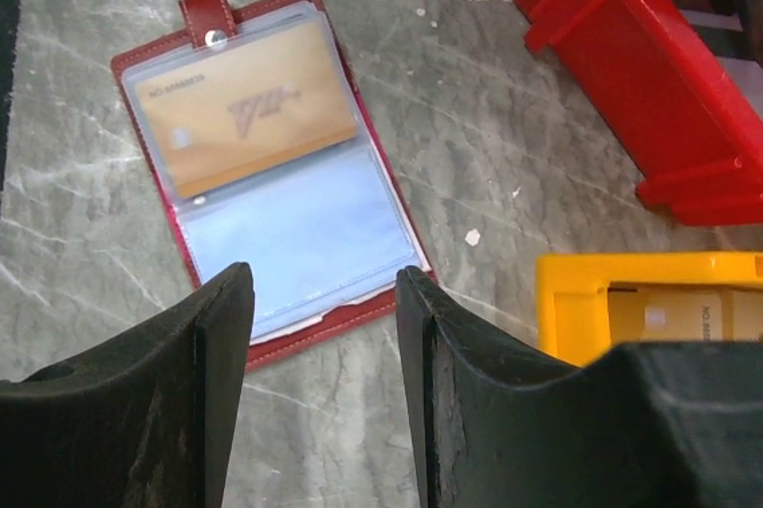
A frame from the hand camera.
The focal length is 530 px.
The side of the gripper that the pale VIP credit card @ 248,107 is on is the left.
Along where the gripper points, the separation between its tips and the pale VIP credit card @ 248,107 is 10.2 centimeters.
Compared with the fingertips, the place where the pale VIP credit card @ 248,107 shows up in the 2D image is higher.
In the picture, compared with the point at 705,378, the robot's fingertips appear higher.
